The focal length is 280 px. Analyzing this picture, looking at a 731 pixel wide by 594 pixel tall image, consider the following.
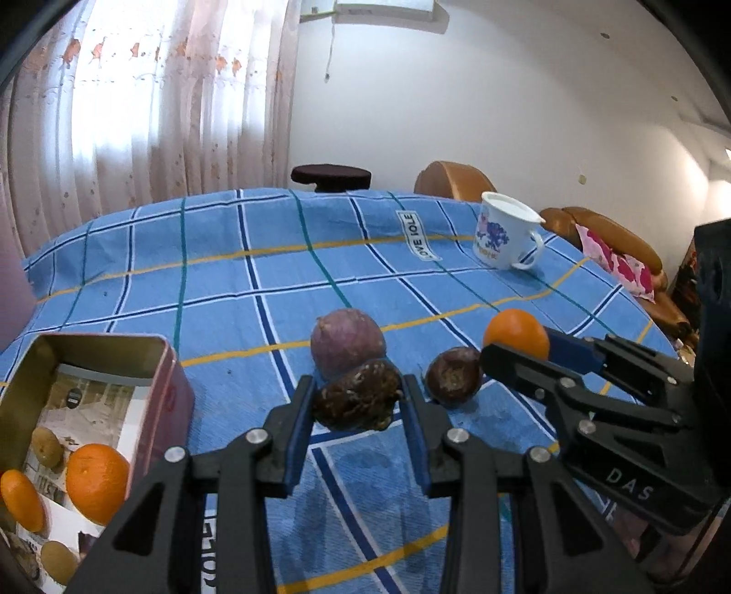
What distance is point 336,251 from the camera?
0.34m

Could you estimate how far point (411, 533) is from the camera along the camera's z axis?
0.11 metres

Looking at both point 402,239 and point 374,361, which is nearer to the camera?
point 374,361

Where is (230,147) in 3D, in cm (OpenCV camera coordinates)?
(-79.4, -103.4, 139.5)

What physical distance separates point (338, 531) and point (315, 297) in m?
0.20

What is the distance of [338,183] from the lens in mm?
1847

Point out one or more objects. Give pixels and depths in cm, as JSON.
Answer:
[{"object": "round purple fruit", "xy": [345, 342], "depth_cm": 16.2}, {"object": "wrinkled dark fruit", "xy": [356, 401], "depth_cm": 9.7}]

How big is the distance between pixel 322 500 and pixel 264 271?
0.772ft

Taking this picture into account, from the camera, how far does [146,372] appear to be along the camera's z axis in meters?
0.15

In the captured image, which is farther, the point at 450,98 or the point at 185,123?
the point at 450,98

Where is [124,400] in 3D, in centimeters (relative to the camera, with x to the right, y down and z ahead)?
(-16.3, 6.1, 13.7)

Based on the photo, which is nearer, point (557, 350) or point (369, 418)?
point (369, 418)

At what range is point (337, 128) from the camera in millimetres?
2033

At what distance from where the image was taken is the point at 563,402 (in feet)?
0.27

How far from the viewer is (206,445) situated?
13.3 centimetres

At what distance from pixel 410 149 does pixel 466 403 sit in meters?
2.44

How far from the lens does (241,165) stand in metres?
1.64

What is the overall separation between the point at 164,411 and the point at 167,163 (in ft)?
4.40
